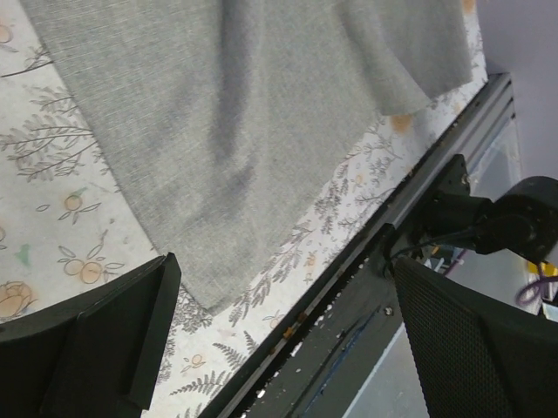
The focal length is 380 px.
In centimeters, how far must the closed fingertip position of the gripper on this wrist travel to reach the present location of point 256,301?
16.4

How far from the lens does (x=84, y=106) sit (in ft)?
0.681

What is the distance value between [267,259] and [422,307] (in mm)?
194

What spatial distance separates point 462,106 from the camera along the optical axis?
498 millimetres

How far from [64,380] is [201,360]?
0.700 feet

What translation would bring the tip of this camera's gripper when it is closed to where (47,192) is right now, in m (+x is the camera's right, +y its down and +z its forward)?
(-0.125, -0.029, 0.052)

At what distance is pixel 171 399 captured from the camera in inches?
10.30

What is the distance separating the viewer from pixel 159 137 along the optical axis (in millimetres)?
237

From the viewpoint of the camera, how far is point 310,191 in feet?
1.075

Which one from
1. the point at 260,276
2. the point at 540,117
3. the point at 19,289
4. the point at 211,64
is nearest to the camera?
the point at 19,289

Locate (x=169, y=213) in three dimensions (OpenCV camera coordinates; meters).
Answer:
(-0.071, 0.003, 0.247)

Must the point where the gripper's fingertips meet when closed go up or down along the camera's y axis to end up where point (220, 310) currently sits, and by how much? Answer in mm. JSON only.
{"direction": "down", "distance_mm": 55}

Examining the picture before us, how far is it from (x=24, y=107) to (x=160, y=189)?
82 mm

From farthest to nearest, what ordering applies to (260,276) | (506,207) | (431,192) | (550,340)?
1. (431,192)
2. (506,207)
3. (260,276)
4. (550,340)

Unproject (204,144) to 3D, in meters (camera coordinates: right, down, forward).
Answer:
(-0.051, -0.044, 0.258)

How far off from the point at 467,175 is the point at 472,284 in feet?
0.606

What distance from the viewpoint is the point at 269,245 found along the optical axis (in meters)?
0.301

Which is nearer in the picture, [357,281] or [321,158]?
[321,158]

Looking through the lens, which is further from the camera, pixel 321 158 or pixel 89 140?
pixel 321 158

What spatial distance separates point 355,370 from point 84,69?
365mm

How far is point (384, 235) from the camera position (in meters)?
0.408

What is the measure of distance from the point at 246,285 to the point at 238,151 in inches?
3.94

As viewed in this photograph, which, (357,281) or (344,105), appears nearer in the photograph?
(344,105)

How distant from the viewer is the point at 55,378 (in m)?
0.073

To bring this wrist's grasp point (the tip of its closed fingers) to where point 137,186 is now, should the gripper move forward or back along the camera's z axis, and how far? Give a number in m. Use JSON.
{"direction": "forward", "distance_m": 0.082}

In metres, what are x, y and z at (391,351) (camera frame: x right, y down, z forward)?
(0.134, 0.170, 0.440)

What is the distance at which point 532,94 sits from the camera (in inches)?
23.22
